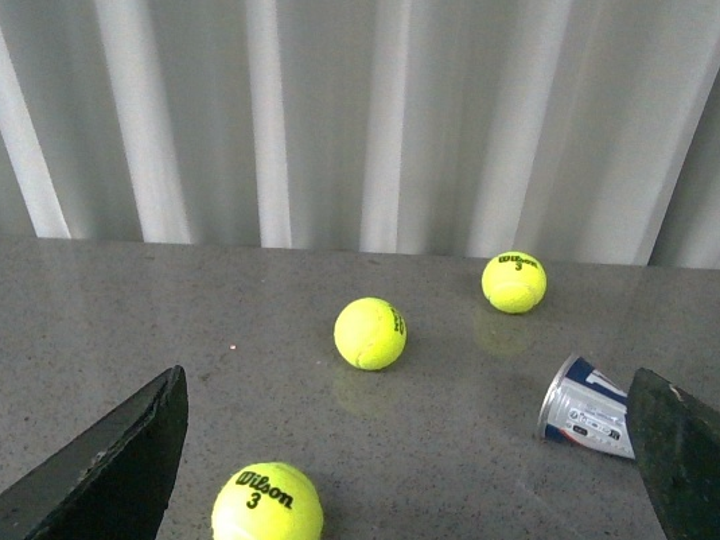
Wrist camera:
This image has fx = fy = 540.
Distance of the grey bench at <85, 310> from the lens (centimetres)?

56.2

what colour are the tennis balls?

they're bright yellow, with a slight green tint.

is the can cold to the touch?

i can't tell how cold the can is from a photo.

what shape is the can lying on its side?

a cylinder

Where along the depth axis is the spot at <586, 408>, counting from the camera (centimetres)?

39.0

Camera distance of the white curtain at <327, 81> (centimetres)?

60.7

